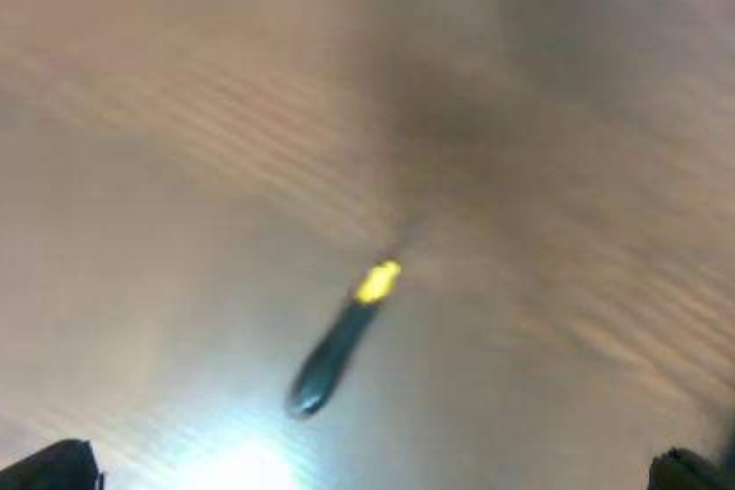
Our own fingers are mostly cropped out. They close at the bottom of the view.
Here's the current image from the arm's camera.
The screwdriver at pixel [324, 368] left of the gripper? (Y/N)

Y

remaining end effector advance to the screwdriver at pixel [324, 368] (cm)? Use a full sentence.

The gripper's remaining advance to be level with the screwdriver at pixel [324, 368] is 19.7 cm.

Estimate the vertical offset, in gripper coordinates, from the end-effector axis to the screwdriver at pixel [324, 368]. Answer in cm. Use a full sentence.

The TCP, moving up or down in the gripper's own frame to center on the screwdriver at pixel [324, 368], needs to go 11.8 cm down.

